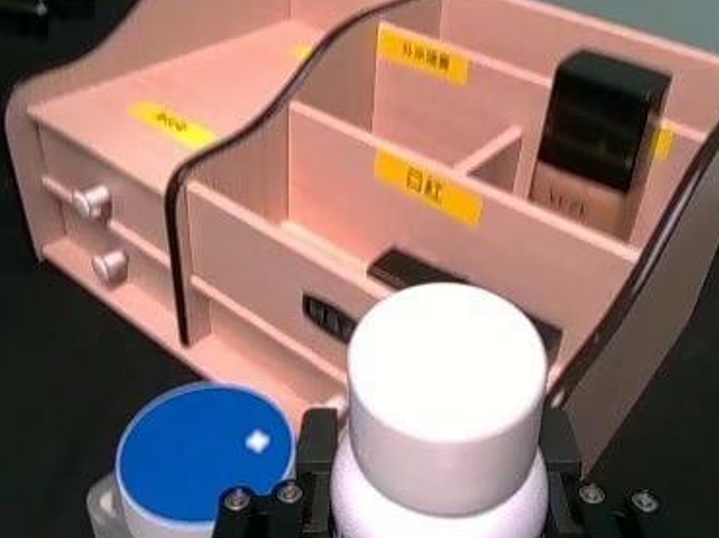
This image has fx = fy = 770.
Q1. Tell me if the point at 613,8 is beyond 900 millimeters from the camera.
A1. No

Q2. Which is nearer in depth, the point at 603,357 or the point at 413,194?
A2. The point at 603,357

Q3. In this picture, how far from the camera is the point at 613,475?
A3. ~307 millimeters

Q4. How much farther from the camera is the point at 33,57 than the point at 252,269?
A4. ~299 millimeters

Q5. Range to the point at 132,252?
A5. ~355 millimeters

